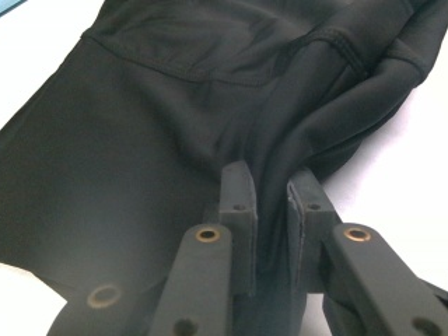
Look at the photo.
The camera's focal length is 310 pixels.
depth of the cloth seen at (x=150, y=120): 7 inches.
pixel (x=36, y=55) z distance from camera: 9 inches.
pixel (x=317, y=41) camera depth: 5 inches.
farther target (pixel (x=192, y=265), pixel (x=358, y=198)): Pixel (x=358, y=198).
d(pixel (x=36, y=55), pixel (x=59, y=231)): 6 inches.
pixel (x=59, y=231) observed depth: 6 inches.
